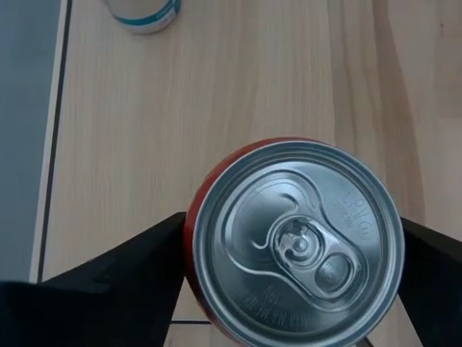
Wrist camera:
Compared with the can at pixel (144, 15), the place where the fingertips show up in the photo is lower.
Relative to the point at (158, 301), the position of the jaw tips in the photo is higher.
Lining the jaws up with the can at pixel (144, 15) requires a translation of 9.4 cm left and 8.6 cm up.
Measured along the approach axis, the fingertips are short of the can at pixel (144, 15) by 14.0 cm.
